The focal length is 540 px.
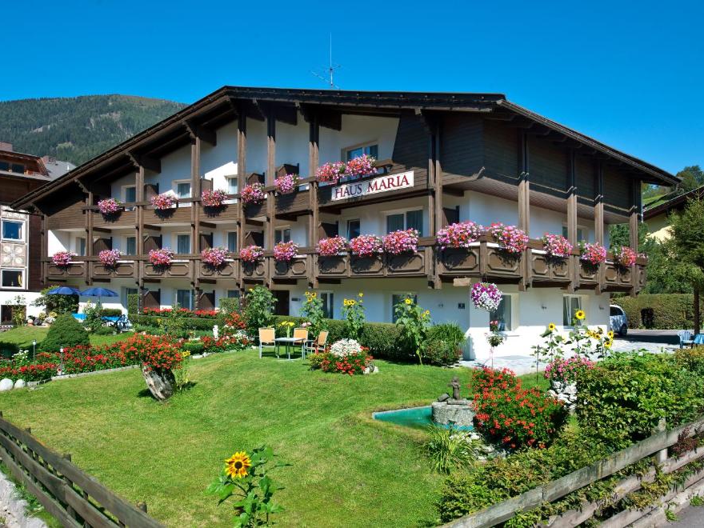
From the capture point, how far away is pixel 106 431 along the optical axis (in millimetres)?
12497

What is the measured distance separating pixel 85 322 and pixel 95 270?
619 centimetres

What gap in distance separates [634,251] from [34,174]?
45.0 m

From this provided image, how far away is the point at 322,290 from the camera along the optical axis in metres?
26.3

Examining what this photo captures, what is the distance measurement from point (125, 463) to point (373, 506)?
5.28m

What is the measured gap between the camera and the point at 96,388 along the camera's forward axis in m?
17.1

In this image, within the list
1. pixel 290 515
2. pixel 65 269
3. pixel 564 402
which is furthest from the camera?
pixel 65 269

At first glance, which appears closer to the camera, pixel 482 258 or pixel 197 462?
pixel 197 462

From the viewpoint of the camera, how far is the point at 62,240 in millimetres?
41135

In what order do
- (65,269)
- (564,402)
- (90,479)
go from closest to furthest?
(90,479) < (564,402) < (65,269)

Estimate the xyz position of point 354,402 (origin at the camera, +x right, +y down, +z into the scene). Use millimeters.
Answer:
(49, 3272, 12828)

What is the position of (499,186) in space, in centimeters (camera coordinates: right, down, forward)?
(551, -291, 2012)

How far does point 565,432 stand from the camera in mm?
7563

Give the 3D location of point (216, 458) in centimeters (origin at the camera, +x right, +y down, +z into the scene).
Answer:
(-254, 365, 1015)

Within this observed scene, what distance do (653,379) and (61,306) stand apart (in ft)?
129

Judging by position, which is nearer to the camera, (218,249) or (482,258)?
(482,258)

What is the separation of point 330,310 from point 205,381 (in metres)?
10.2

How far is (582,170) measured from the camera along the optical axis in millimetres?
23800

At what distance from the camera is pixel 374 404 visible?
12441 millimetres

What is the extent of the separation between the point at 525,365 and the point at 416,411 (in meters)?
7.66

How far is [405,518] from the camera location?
23.7ft

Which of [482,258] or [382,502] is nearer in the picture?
[382,502]

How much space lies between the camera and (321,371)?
15829mm
